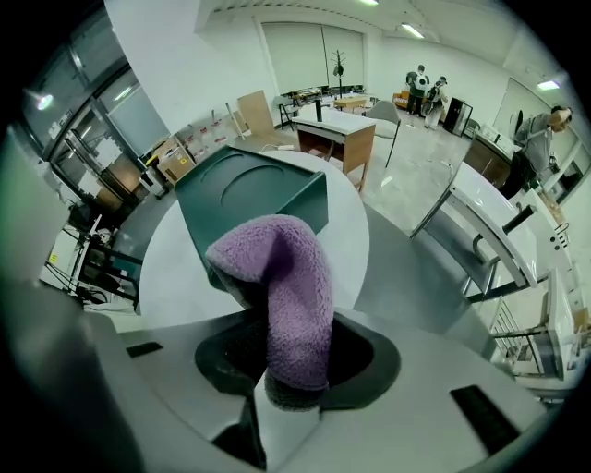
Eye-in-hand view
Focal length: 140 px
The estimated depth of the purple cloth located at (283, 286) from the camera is 8.2cm.
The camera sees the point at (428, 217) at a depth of 62.5cm.
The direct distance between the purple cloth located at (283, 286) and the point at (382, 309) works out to 84.5cm.
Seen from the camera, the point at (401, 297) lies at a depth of 68.1cm.
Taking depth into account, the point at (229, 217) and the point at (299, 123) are 131.8cm apart.
